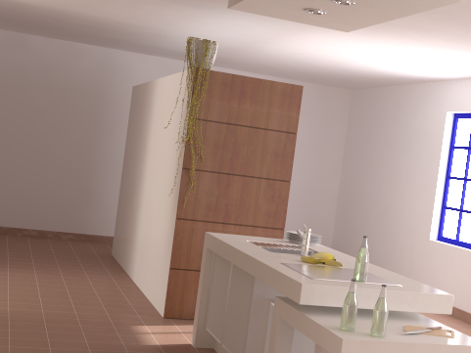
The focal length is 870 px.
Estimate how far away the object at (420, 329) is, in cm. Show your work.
Endpoints: (405, 326), (442, 328)
True size ≈ 17.4 cm
Size in pixels = sqrt((442 - 405)^2 + (328 - 326)^2) = 37 px
Distance from the camera = focal length * true size / size in pixels = 870 * 17.4 / 37 = 409.1 cm
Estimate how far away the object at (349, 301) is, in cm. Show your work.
Endpoints: (353, 278), (347, 331)
True size ≈ 23.7 cm
Size in pixels = sqrt((353 - 347)^2 + (331 - 278)^2) = 53 px
Distance from the camera = focal length * true size / size in pixels = 870 * 23.7 / 53 = 389.0 cm
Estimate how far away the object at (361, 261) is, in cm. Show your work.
Endpoints: (365, 235), (359, 282)
True size ≈ 24.0 cm
Size in pixels = sqrt((365 - 359)^2 + (282 - 235)^2) = 47 px
Distance from the camera = focal length * true size / size in pixels = 870 * 24.0 / 47 = 444.3 cm
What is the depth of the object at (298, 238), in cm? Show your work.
Endpoints: (285, 234), (321, 241)
True size ≈ 26.1 cm
Size in pixels = sqrt((321 - 285)^2 + (241 - 234)^2) = 37 px
Distance from the camera = focal length * true size / size in pixels = 870 * 26.1 / 37 = 613.7 cm
